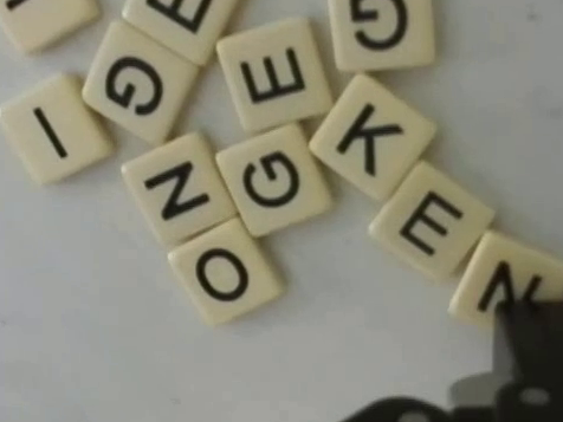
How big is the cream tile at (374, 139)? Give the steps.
Physical size ≈ 1.9 cm
Edges: (332, 109), (411, 166)
Apparent size = √((411 − 332)² + (166 − 109)²) = 97 px
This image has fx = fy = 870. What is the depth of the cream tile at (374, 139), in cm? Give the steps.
Depth = focal length × physical size ÷ apparent size = 870 × 1.9 ÷ 97 = 17.0 cm
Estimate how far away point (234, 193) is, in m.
0.176
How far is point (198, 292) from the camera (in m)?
0.183
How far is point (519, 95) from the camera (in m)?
0.164
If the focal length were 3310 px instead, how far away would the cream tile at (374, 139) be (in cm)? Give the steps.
Depth = focal length × physical size ÷ apparent size = 3310 × 1.9 ÷ 97 = 64.8 cm
